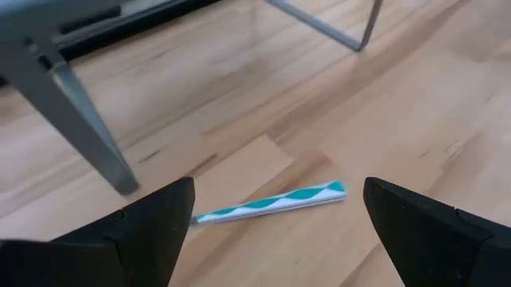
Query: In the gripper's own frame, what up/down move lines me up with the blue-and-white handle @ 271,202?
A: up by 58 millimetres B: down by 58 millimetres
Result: B
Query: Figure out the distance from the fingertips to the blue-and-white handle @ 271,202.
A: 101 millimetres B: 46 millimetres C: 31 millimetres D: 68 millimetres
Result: A
